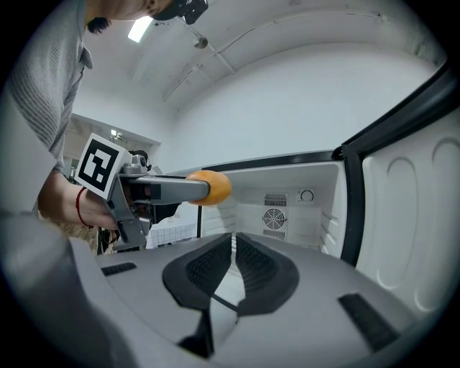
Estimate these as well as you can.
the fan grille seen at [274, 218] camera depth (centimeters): 40
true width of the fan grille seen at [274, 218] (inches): 3
